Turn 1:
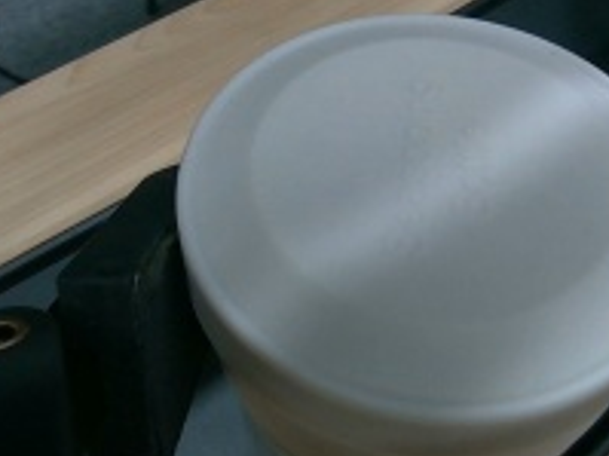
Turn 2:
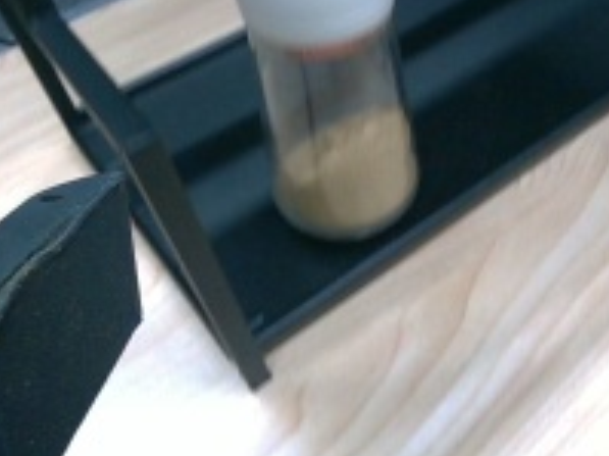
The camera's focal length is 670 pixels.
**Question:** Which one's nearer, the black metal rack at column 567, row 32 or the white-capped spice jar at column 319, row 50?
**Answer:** white-capped spice jar

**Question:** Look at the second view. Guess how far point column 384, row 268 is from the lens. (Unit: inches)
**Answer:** 10.7

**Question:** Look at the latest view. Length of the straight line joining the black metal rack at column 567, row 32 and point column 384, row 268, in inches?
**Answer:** 7.8

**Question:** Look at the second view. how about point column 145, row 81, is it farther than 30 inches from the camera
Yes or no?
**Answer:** no

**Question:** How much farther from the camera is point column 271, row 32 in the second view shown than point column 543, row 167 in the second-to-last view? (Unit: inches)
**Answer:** 5.9

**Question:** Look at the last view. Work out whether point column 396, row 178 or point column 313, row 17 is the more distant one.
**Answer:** point column 396, row 178

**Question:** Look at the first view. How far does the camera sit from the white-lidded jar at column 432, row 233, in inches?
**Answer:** 2.9

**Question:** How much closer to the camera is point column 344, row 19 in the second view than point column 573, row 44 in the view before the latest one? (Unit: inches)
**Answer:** 4.6

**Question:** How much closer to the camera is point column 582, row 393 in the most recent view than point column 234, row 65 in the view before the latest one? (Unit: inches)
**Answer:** 6.4

